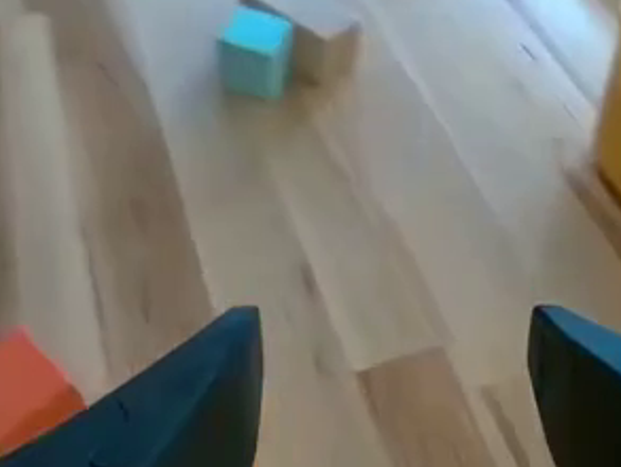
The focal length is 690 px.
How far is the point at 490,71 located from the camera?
375 mm

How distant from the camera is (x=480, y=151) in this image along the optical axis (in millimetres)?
337

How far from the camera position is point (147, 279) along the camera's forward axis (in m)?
0.282

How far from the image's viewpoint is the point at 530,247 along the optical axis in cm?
30.3

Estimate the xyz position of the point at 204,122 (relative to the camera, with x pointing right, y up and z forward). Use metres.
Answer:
(-0.051, 0.054, 0.337)

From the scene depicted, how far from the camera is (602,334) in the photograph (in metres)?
0.092

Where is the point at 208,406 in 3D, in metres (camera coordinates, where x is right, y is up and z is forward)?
(-0.011, -0.019, 0.078)

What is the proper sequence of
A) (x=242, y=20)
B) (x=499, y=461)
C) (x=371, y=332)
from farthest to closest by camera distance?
(x=242, y=20), (x=371, y=332), (x=499, y=461)

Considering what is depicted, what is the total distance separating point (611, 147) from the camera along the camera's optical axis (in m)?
0.311

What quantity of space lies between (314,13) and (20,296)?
0.191 m

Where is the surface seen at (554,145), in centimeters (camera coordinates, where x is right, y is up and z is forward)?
(12.4, 4.5, 34.3)

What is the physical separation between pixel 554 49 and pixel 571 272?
0.157 meters

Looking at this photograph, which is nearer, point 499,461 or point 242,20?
point 499,461

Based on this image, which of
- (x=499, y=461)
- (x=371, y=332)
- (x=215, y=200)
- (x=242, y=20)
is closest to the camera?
(x=499, y=461)

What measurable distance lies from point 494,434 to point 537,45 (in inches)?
9.42

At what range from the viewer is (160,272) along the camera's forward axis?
0.284m

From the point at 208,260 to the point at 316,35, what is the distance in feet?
0.413

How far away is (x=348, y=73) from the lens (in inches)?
14.36

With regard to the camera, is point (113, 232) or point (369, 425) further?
point (113, 232)

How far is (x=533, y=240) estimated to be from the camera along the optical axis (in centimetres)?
30.6

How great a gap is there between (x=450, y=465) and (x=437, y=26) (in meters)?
0.254

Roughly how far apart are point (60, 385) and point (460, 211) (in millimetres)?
183

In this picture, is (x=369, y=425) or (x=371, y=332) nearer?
(x=369, y=425)
